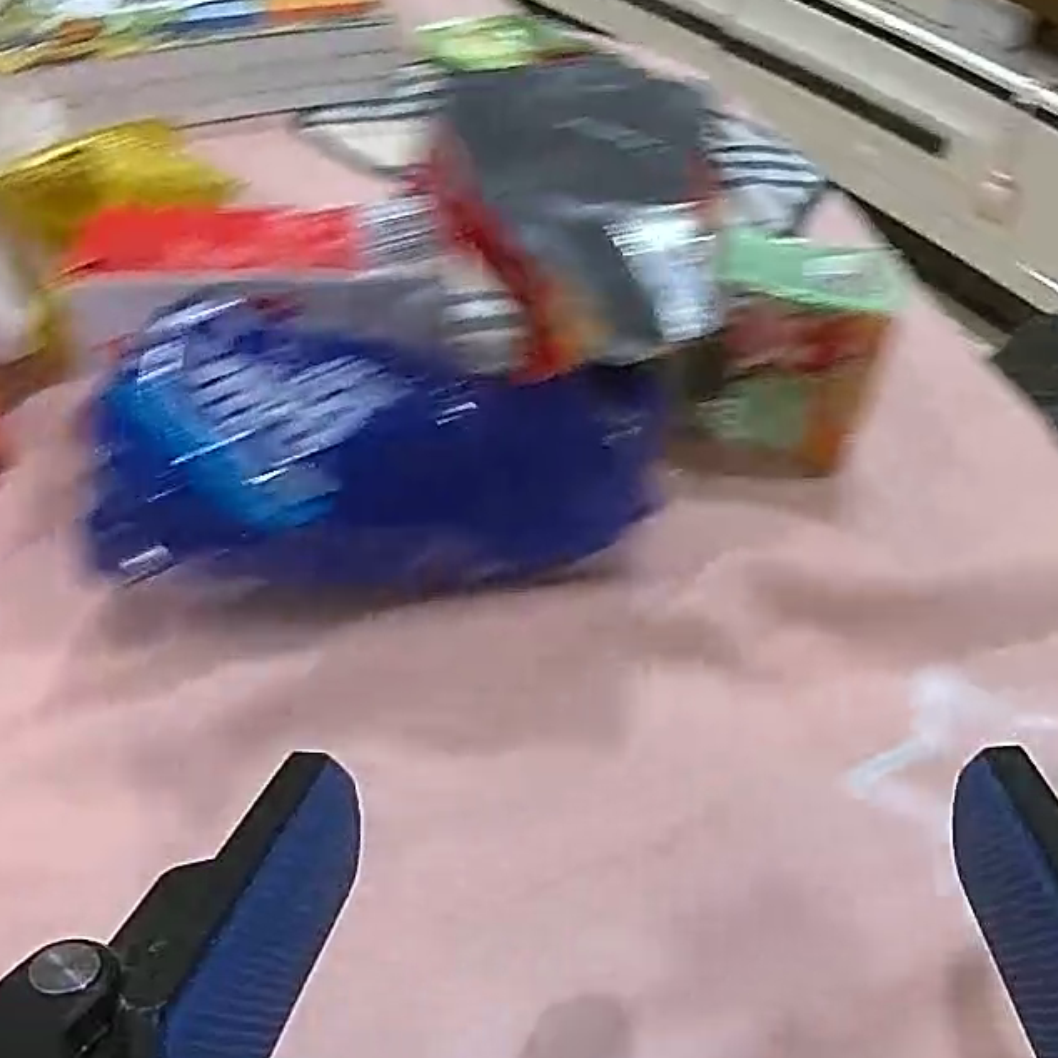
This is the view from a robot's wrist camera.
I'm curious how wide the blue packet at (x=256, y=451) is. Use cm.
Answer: 4.5 cm.
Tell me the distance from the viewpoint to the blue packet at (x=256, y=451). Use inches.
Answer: 6.7 in.
